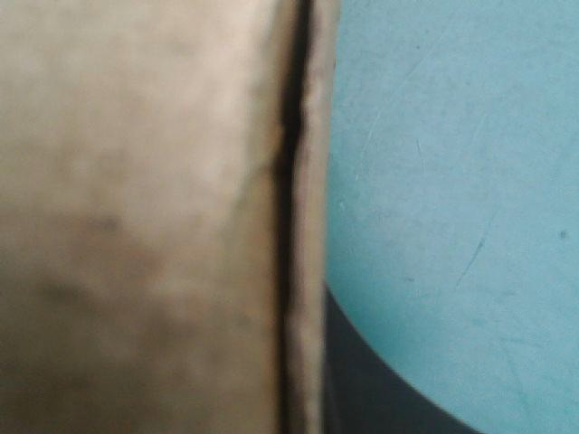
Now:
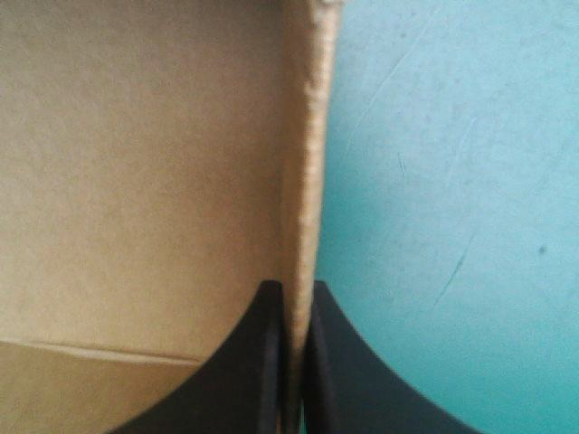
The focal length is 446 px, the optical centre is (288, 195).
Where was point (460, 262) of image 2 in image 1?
[481, 244]
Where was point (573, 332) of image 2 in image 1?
out of view
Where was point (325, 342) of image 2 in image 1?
on the gripper
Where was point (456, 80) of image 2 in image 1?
[468, 83]
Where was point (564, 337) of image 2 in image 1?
out of view
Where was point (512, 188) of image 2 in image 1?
[526, 175]
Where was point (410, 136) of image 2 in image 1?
[429, 127]
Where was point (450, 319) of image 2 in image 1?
[473, 304]
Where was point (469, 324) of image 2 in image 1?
[494, 310]
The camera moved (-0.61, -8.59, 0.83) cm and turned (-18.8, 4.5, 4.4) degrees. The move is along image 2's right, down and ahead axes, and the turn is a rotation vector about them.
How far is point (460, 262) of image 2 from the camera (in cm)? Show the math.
Same point in image 1: (481, 244)
Lens distortion: small
With the camera's turn undone = (481, 244) rotated by (18.8, -4.5, -4.4) degrees = (442, 83)
Shift in y = 83 - 262 = -179 px
Pixels from centre = 83 - 195 = -112 px
Depth = (focal length * move down - pixels from centre * move ahead) / shift = (446 * (-8.59) - (-112) * 0.83) / (-179) = (-3831.14 - (-92.96)) / (-179) = -3738.18 / (-179) = 20.9 cm
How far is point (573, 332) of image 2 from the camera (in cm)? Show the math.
Same point in image 1: out of view, so can't triangulate
Depth ≈ 21.2 cm
